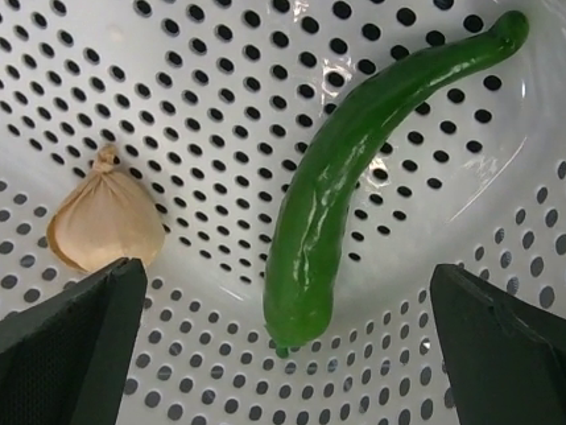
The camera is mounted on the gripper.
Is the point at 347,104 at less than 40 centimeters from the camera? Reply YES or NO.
YES.
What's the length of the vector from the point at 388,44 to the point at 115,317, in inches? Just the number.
4.6
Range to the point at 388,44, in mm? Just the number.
166
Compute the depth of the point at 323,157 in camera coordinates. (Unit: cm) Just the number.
17.7
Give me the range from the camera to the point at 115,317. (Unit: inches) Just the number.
4.9
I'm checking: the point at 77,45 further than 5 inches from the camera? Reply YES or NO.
YES.
